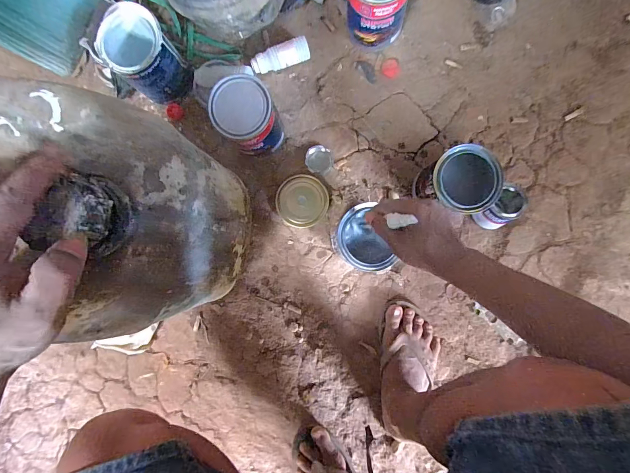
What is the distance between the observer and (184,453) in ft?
1.331

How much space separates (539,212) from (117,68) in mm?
821

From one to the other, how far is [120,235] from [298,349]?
462 mm

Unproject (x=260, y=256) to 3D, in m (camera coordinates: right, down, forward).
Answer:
(-0.111, 0.041, 0.649)

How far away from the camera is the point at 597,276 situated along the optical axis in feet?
2.026

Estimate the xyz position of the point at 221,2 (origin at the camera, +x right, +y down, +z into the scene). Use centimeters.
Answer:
(-15.8, -39.5, 53.6)

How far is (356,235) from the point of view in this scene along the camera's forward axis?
53.6cm

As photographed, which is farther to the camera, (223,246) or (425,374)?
(425,374)

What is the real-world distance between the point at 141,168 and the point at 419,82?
1.876 feet

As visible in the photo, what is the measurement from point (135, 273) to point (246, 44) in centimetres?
56.6

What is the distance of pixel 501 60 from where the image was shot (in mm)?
634

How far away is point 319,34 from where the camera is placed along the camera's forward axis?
2.154 ft

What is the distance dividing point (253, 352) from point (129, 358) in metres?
0.251

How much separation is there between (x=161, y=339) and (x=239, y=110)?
1.562 feet

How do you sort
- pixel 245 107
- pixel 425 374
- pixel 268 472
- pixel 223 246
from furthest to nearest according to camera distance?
pixel 268 472
pixel 425 374
pixel 245 107
pixel 223 246

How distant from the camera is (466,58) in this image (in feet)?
2.102

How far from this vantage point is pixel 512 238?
621 millimetres

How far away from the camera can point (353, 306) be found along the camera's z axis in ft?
2.066

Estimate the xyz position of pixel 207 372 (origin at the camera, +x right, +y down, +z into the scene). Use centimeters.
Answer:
(-22.2, 27.9, 65.2)

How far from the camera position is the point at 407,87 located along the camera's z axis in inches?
25.20

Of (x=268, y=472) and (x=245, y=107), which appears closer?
(x=245, y=107)

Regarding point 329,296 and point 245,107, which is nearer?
point 245,107

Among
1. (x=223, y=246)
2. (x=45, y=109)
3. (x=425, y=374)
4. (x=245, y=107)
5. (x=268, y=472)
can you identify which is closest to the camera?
(x=45, y=109)
